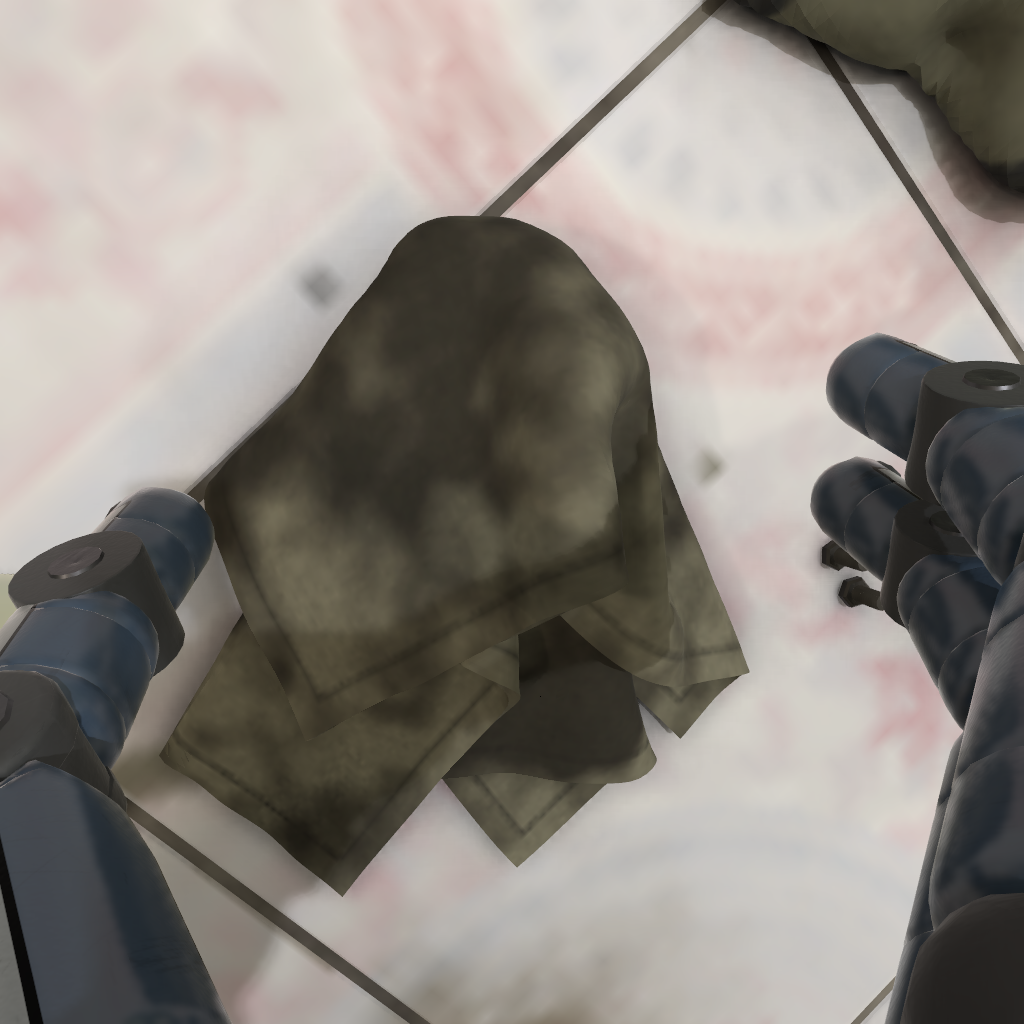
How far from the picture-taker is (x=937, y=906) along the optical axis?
0.155ft

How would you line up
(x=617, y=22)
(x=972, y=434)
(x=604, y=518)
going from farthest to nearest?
(x=617, y=22) → (x=604, y=518) → (x=972, y=434)

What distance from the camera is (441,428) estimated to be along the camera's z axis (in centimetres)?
16.7

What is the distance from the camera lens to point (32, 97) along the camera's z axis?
6.96 inches

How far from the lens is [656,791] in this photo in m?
0.238

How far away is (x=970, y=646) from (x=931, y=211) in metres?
0.199

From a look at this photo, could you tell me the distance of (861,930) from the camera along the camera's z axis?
0.264m

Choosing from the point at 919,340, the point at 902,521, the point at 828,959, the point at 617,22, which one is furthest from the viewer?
the point at 828,959

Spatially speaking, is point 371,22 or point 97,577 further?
point 371,22

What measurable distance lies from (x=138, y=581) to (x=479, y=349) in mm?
89

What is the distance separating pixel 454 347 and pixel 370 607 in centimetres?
6.6

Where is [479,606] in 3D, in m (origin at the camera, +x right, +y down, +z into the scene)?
(-0.008, 0.022, 0.167)

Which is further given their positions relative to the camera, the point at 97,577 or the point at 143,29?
the point at 143,29

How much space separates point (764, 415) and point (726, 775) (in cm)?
12.3

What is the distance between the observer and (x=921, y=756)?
0.849ft

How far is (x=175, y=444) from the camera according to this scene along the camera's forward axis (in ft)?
0.636

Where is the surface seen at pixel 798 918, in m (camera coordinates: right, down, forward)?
(0.104, 0.147, 0.257)

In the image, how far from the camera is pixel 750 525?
232mm

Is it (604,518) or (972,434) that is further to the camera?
(604,518)

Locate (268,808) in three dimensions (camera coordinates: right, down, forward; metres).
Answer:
(-0.070, 0.086, 0.205)

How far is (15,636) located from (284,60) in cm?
16.6

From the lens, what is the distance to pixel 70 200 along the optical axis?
181 mm

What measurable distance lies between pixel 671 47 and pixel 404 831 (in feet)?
0.819
